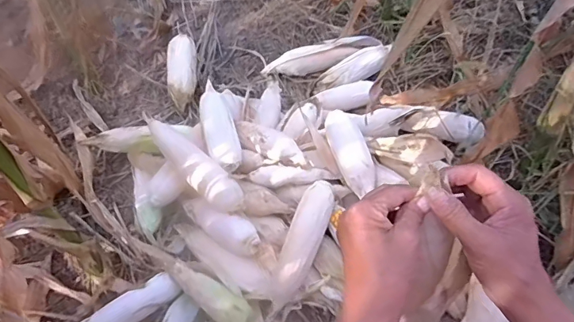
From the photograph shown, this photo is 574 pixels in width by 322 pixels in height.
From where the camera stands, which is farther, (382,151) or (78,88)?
(78,88)

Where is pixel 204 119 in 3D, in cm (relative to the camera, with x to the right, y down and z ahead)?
(-16.7, -8.6, 91.2)

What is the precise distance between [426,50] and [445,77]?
0.132 m

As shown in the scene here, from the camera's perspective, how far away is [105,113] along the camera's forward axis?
1.092 metres

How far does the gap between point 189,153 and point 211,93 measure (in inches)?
6.22

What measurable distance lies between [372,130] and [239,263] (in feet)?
1.233

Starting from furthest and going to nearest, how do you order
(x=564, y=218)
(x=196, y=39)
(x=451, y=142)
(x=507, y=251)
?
(x=196, y=39)
(x=451, y=142)
(x=564, y=218)
(x=507, y=251)

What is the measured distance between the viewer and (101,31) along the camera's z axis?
4.120ft

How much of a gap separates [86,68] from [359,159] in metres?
0.737

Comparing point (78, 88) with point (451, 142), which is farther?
point (78, 88)

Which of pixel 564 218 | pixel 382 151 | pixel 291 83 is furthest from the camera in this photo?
pixel 291 83

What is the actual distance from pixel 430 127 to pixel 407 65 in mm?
209

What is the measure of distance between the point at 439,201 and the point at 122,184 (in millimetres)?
760

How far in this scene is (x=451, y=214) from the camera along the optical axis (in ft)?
1.230

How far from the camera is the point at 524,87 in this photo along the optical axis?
69.1 cm

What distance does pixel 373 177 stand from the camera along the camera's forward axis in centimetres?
81.1

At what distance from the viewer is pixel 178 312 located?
759 millimetres

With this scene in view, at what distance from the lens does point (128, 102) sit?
3.662ft

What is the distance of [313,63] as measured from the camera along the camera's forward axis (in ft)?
3.704

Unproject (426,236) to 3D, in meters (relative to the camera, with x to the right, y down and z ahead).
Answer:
(0.128, 0.070, 0.411)

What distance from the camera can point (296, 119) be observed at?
0.926m

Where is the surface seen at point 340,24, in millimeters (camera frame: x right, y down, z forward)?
(149, -382, 1246)

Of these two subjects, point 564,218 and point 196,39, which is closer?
point 564,218
